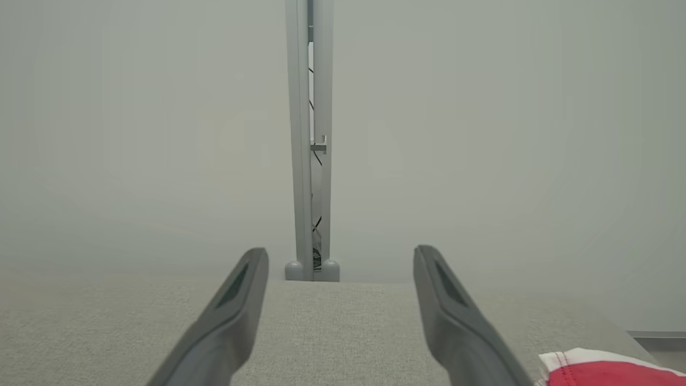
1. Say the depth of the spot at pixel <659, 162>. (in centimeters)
68.9 cm from the camera.
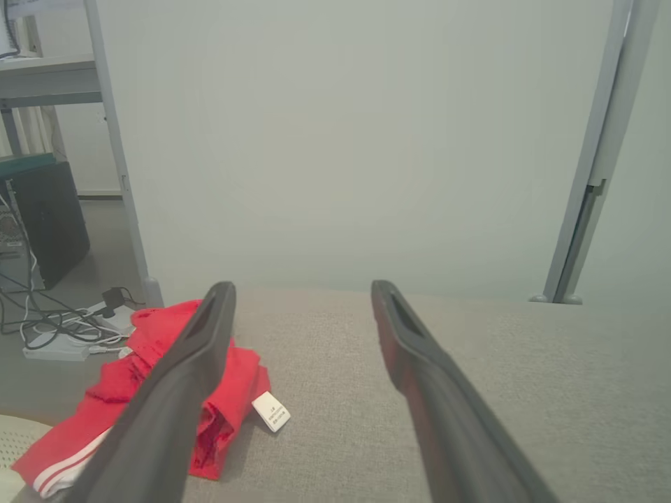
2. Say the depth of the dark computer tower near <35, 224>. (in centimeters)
130.6 cm from the camera.
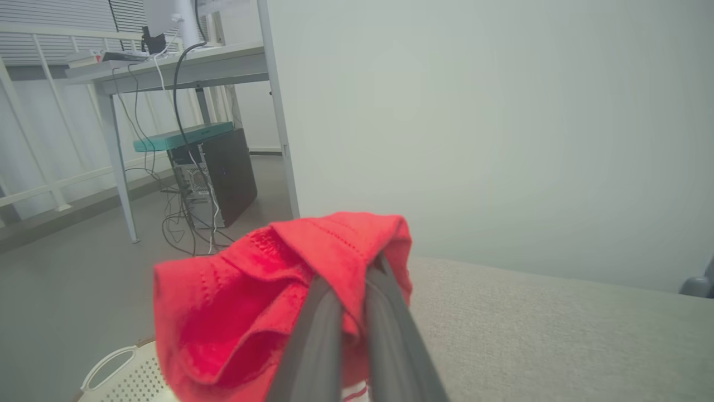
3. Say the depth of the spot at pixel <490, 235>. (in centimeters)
67.0 cm from the camera.
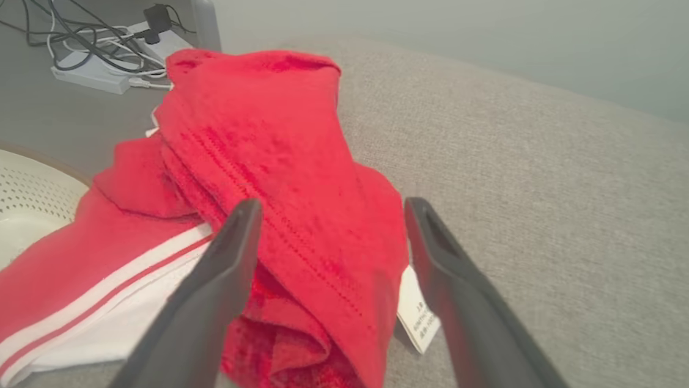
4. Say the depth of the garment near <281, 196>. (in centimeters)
15.5 cm from the camera.
